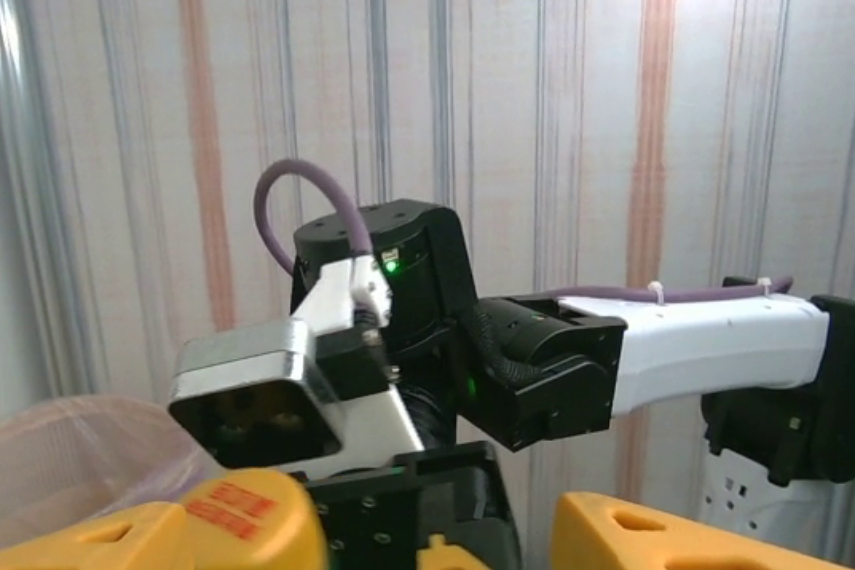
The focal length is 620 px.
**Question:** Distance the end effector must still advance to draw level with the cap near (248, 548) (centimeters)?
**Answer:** The cap near (248, 548): 0.6 cm.

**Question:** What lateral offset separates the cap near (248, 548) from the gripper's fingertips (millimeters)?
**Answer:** I'd say 20 mm left.

